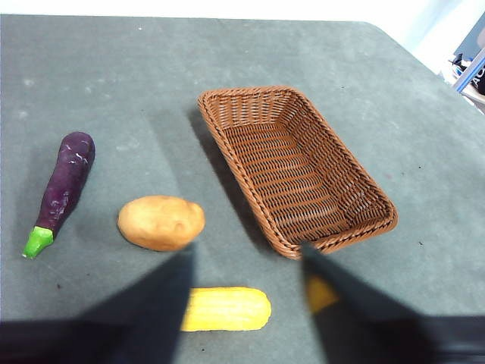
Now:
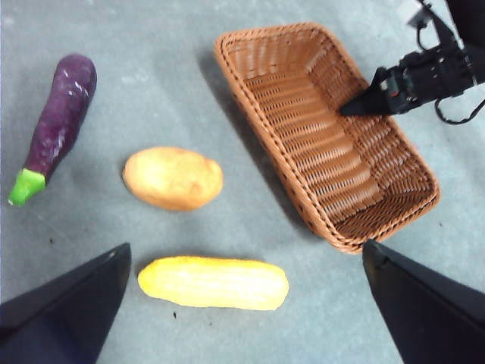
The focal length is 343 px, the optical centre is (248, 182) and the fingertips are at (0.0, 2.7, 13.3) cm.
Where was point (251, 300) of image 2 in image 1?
[236, 322]
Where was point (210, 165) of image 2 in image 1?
[191, 207]
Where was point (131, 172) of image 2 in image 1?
[123, 219]
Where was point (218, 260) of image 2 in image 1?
[204, 289]
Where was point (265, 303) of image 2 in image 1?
[250, 323]
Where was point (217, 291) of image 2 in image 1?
[203, 315]
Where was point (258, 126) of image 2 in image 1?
[233, 168]
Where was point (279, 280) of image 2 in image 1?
[261, 301]
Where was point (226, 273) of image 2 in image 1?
[210, 298]
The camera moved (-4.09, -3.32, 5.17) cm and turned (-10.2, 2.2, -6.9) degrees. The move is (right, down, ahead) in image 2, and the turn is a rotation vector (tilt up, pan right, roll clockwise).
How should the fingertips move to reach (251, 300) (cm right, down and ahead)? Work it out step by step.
Match in image 1: (236, 322)
Lens distortion: small
With the camera's turn undone = (236, 322) rotated by (10.2, -2.2, 6.9) degrees = (211, 252)
Shift in y = 252 - 300 = -48 px
Pixels from centre = 252 - 182 = 70 px
Depth = (focal length × move down - pixels from centre × move ahead) / shift = (343 × (-3.32) - 70 × 5.17) / (-48) = (-1138.76 - 361.9) / (-48) = -1500.66 / (-48) = 31.3 cm
Right of the camera = (x - centre x) × depth / focal length = (251 - 248) × 31.3 / 343 = 0.3 cm
Down from the camera = (y - centre y) × depth / focal length = (300 - 182) × 31.3 / 343 = 10.8 cm
Offset = (right, down, depth) - fingertips = (0.3, 10.8, 31.3) - (0.0, 2.7, 13.3) = (0.3, 8.1, 18.0) cm
Between the fingers? no
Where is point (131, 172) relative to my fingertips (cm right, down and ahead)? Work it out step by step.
Match in image 1: (123, 219)
Lens distortion: small
With the camera's turn undone = (123, 219) rotated by (10.2, -2.2, 6.9) degrees = (108, 142)
Shift in y = 142 - 172 = -30 px
Pixels from centre = 142 - 182 = -40 px
Depth = (focal length × move down - pixels from centre × move ahead) / shift = (343 × (-3.32) - (-40) × 5.17) / (-30) = (-1138.76 - (-206.8)) / (-30) = -931.96 / (-30) = 31.1 cm
Right of the camera = (x - centre x) × depth / focal length = (131 - 248) × 31.1 / 343 = -10.6 cm
Down from the camera = (y - centre y) × depth / focal length = (172 - 182) × 31.1 / 343 = -0.9 cm
Offset = (right, down, depth) - fingertips = (-10.6, -0.9, 31.1) - (0.0, 2.7, 13.3) = (-10.6, -3.6, 17.8) cm
Between the fingers? no
